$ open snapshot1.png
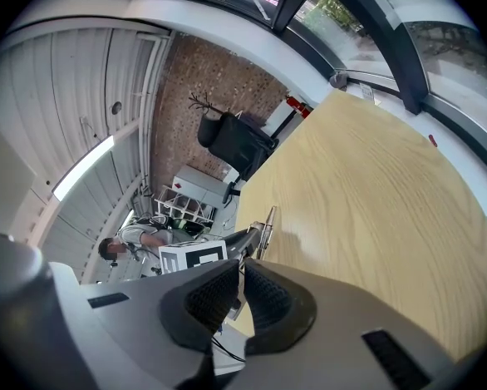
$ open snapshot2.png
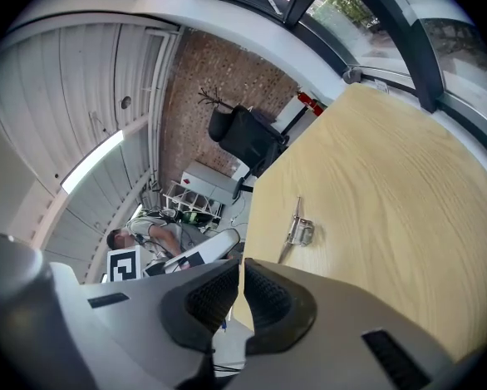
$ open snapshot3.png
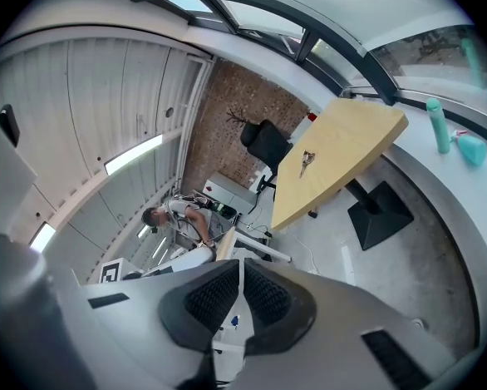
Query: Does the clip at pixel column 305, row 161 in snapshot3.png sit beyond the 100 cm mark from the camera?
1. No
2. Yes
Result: 1. No
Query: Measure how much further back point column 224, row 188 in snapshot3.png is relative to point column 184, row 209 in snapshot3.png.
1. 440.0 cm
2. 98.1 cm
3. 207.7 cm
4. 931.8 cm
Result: 3. 207.7 cm
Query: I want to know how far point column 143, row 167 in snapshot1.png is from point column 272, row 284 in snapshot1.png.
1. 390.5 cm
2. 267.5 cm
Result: 1. 390.5 cm
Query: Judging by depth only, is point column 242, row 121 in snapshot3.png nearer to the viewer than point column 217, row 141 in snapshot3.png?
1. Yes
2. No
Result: 1. Yes
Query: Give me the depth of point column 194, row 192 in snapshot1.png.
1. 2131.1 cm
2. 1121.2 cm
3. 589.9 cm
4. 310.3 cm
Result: 4. 310.3 cm
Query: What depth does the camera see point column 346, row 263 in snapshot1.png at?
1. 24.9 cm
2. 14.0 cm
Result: 2. 14.0 cm
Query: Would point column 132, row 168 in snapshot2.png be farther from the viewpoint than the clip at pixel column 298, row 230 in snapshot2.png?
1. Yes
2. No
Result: 1. Yes
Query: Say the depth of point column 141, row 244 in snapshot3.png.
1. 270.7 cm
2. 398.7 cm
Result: 2. 398.7 cm
